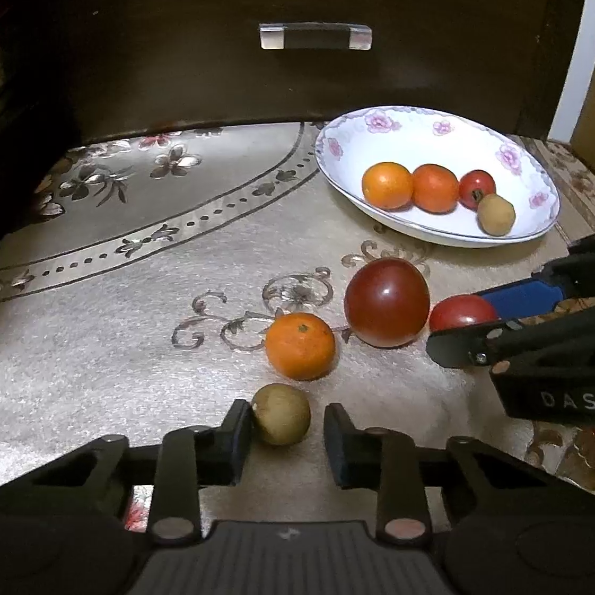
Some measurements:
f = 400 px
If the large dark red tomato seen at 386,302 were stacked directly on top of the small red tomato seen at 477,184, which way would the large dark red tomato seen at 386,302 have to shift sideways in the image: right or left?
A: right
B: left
A
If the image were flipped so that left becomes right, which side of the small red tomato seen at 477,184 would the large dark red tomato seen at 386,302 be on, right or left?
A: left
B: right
B
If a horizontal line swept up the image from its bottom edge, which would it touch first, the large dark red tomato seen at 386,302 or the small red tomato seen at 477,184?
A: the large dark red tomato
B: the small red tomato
A
